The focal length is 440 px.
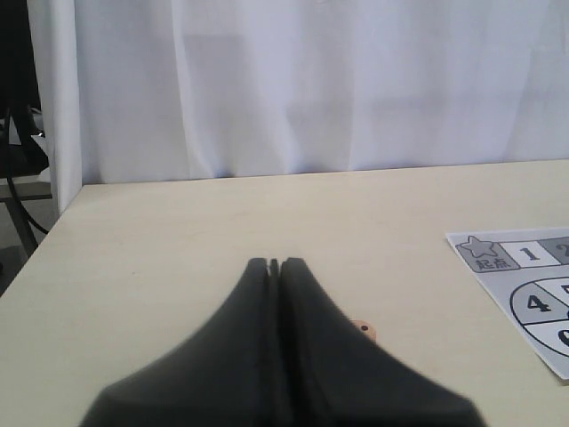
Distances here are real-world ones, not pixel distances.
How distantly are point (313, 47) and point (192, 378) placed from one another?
2.007 feet

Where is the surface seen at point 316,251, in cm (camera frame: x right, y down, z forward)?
(3.9, 6.7, 50.9)

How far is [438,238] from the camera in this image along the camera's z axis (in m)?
0.523

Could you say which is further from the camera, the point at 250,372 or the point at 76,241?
the point at 76,241

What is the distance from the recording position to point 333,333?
0.077 m

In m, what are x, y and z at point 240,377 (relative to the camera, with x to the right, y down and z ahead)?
(-0.006, 0.025, 0.061)

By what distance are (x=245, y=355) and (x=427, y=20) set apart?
2.098ft

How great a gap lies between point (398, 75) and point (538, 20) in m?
0.202

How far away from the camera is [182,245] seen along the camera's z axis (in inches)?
21.17

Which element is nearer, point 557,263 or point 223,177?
point 557,263

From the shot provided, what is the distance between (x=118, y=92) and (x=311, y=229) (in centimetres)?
34.4

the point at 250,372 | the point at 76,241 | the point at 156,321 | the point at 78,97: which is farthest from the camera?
the point at 78,97

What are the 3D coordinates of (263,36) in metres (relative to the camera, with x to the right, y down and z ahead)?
(-0.027, -0.220, 0.612)

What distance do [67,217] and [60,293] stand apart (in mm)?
177

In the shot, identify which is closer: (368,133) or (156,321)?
(156,321)

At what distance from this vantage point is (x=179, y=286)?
1.529 feet

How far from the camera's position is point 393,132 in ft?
2.252

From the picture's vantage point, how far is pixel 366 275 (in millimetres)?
464

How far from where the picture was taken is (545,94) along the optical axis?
0.670 meters

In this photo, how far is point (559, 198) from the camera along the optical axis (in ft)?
1.976

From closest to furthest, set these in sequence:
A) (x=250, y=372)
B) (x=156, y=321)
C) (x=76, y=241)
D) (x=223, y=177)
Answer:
(x=250, y=372)
(x=156, y=321)
(x=76, y=241)
(x=223, y=177)

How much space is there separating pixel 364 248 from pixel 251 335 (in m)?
0.447

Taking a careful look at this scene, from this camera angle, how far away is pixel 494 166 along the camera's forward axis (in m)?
0.704
